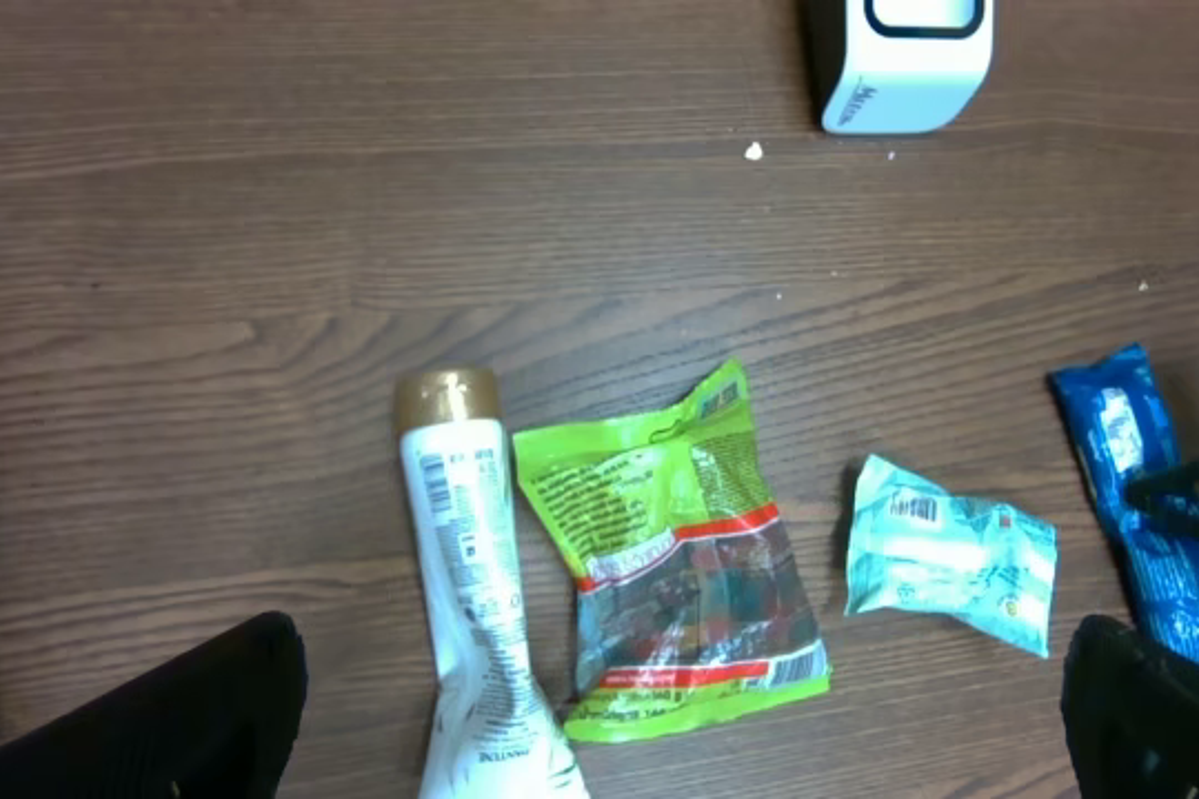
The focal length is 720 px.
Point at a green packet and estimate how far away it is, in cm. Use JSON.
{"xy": [702, 651], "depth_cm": 34.4}
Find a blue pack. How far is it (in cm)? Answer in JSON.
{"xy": [1111, 407], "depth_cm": 41.7}
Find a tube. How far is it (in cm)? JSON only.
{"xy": [500, 753], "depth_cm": 29.9}
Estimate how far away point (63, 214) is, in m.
0.349
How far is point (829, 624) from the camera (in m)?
0.389
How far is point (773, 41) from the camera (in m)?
0.444
